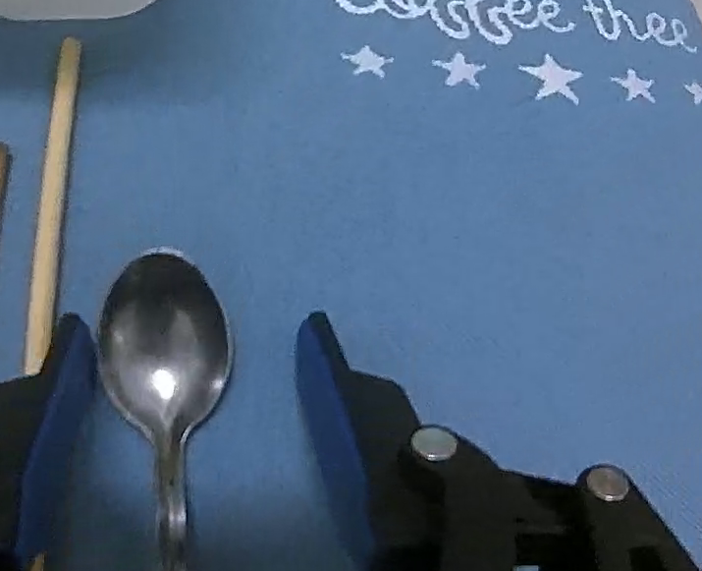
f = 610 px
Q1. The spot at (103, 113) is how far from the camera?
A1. 140 mm

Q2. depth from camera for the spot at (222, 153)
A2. 141 mm

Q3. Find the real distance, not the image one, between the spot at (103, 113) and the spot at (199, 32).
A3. 36 mm

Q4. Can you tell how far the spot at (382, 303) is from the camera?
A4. 136 mm

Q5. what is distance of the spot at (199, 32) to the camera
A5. 152 mm

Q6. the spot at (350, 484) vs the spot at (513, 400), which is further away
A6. The spot at (513, 400)

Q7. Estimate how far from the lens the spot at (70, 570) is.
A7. 107 mm

